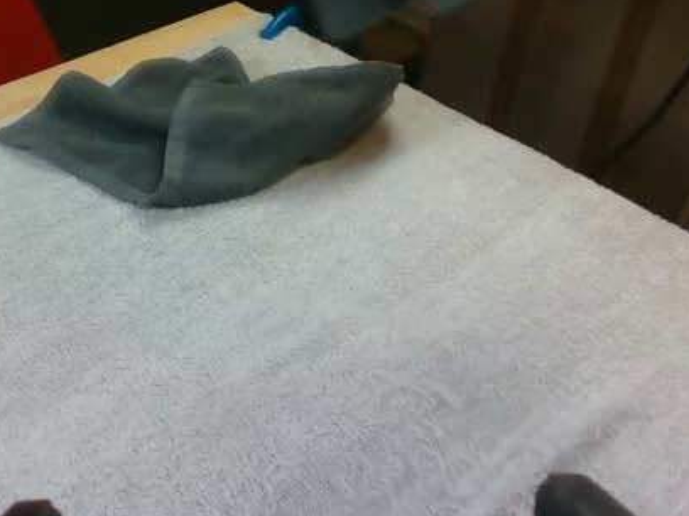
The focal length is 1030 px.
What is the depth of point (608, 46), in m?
1.465
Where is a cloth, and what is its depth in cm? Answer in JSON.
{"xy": [183, 134], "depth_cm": 67.7}
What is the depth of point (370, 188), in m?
0.688
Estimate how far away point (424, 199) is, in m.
0.683
